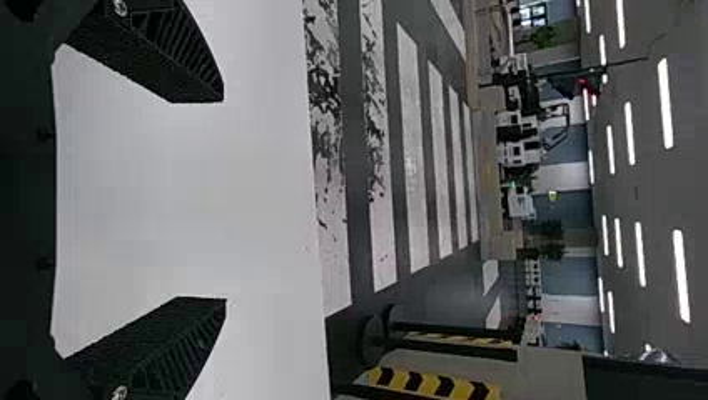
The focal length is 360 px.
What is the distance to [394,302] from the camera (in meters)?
2.793

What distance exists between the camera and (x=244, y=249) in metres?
0.457

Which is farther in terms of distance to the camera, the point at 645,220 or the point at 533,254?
the point at 533,254

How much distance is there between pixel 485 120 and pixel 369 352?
584.4 centimetres

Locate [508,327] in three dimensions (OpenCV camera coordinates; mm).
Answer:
(3732, 3249, 9057)

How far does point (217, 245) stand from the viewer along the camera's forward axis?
421mm

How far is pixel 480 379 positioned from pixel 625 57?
759.2 cm

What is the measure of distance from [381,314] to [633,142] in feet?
22.681

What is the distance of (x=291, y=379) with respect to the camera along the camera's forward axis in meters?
0.517

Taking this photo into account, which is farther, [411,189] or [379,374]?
[411,189]

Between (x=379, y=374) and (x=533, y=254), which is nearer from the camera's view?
(x=379, y=374)

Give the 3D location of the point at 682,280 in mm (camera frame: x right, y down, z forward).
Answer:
(4305, 1104, 4804)

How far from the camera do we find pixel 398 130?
10.098 feet

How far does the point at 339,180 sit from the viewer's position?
2.166 metres

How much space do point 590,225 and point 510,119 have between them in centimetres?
642.2

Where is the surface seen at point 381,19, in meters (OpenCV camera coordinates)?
(0.178, -1.461, 2.934)

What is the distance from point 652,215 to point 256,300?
7.581 meters

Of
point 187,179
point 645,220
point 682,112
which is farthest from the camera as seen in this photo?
point 645,220

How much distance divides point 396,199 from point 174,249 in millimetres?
2628

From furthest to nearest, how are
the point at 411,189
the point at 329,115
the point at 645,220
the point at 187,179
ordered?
the point at 645,220 > the point at 411,189 > the point at 329,115 > the point at 187,179

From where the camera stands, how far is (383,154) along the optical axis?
2777 millimetres

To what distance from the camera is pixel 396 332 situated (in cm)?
269.6

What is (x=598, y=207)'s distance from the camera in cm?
1155.9
